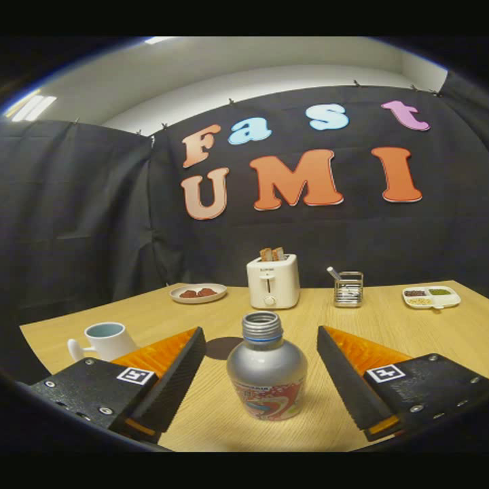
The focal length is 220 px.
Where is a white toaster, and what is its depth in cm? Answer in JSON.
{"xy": [274, 277], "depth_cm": 58.0}
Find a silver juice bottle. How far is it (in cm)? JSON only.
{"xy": [267, 362], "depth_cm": 15.2}
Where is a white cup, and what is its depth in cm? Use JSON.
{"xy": [108, 338], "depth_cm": 25.1}
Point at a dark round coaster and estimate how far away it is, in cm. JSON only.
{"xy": [219, 345], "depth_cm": 38.4}
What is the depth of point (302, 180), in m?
0.855
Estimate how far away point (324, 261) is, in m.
0.873
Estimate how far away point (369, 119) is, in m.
0.694
